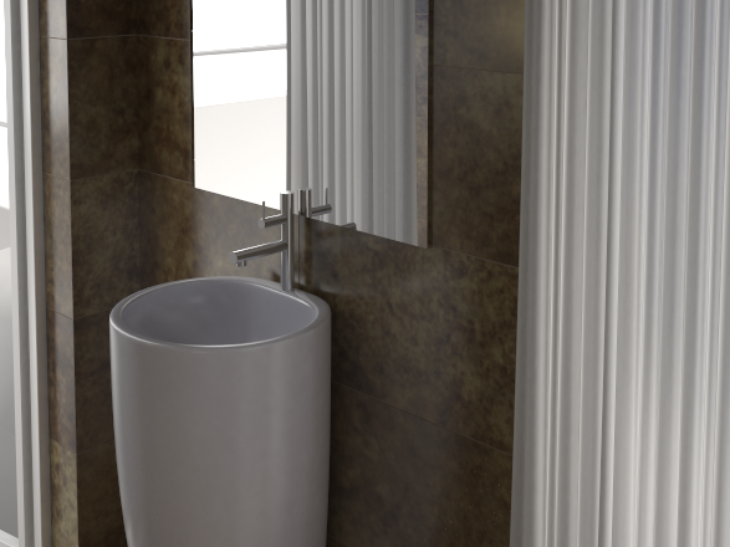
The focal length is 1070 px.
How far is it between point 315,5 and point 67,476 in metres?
1.47

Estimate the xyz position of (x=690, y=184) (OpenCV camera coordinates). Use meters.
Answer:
(0.50, -0.14, 1.68)

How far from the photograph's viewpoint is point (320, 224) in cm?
237

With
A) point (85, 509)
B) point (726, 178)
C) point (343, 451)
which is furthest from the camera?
point (85, 509)

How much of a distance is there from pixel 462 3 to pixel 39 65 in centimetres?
127

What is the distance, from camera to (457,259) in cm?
211

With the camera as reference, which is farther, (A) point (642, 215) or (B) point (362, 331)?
(B) point (362, 331)

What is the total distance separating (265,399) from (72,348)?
2.87ft

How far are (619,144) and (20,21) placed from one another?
1.66m

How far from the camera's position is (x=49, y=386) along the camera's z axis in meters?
2.95

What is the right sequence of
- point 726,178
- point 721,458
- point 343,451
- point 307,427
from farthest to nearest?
point 343,451, point 307,427, point 721,458, point 726,178

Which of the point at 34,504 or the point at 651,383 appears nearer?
the point at 651,383

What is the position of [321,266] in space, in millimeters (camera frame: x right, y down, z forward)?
(-95, -18, 2391)

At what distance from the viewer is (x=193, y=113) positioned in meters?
2.60

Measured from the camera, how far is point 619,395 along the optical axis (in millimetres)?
1865

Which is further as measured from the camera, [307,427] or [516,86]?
[307,427]

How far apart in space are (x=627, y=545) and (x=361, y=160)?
0.85 metres

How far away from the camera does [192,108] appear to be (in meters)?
2.60

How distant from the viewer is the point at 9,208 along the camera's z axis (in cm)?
284

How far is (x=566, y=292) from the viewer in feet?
6.19

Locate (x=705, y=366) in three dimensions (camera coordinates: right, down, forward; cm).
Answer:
(53, 14, 176)

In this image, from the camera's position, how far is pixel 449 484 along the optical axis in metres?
2.25

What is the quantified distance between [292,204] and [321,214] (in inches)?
2.8
